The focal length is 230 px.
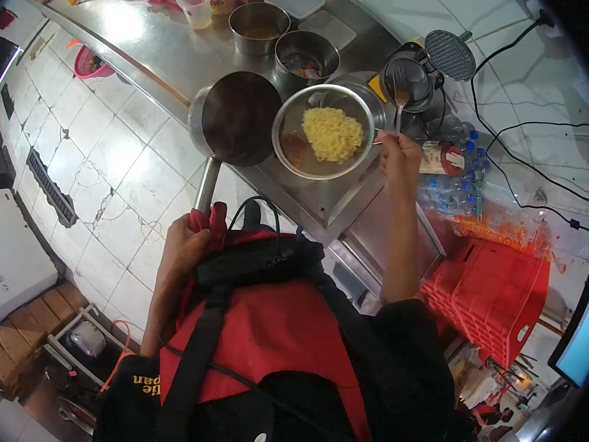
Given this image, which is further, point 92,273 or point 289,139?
point 92,273

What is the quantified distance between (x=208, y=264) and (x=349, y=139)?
0.335 m

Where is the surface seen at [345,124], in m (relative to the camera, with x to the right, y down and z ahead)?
(0.100, -0.182, 0.397)

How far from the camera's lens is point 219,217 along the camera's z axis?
43.1 cm

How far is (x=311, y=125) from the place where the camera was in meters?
0.416

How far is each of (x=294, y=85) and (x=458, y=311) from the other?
1021 mm

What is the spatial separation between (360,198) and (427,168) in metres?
0.240

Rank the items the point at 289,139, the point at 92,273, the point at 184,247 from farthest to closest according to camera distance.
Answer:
the point at 92,273 → the point at 289,139 → the point at 184,247

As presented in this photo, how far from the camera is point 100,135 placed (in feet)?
3.633

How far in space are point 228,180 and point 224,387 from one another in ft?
4.280

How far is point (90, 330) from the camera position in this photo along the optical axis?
908mm

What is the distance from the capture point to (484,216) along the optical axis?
53.7cm

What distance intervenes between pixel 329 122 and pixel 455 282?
808mm

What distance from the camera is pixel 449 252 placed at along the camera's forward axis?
785 mm

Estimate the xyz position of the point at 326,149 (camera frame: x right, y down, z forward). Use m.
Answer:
(0.062, -0.136, 0.416)

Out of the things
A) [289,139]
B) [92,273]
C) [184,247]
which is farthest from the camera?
[92,273]

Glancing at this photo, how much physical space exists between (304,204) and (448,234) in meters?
0.627

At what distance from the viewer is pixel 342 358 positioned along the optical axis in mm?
208

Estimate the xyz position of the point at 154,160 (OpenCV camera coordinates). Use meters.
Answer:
(-0.895, -0.398, 1.229)

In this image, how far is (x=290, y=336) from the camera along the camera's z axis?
8.82 inches

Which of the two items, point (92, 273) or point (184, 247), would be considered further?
point (92, 273)

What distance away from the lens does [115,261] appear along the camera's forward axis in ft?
4.184
